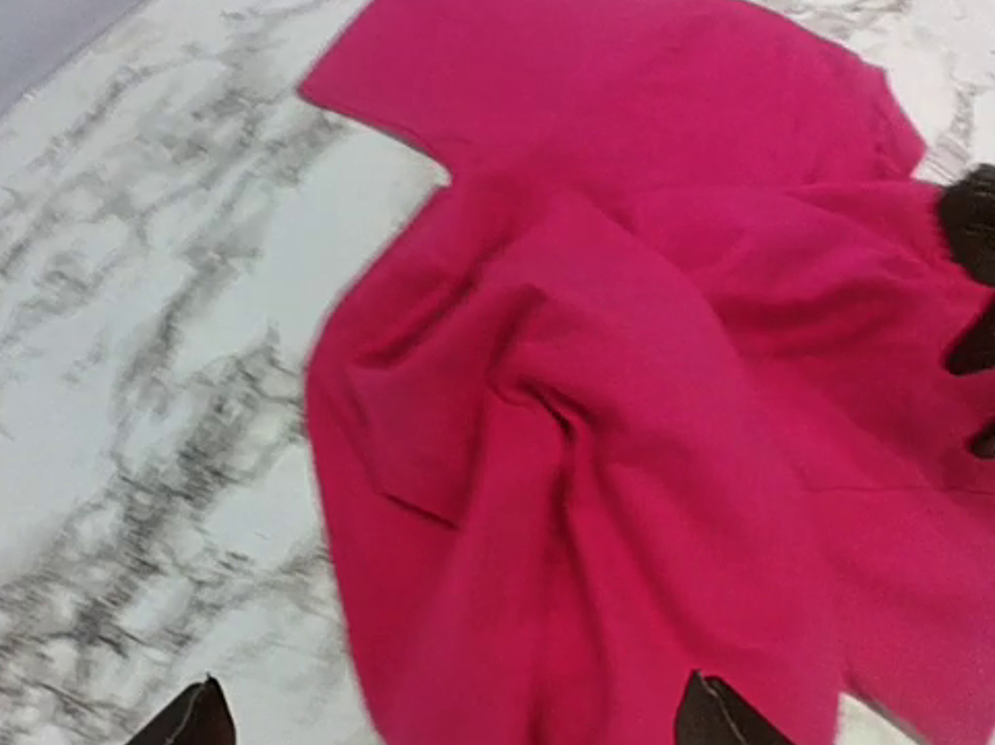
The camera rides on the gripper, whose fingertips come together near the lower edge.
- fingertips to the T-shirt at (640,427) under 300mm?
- Yes.
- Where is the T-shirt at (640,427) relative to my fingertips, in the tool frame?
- 64mm right, 30mm down, 139mm forward.
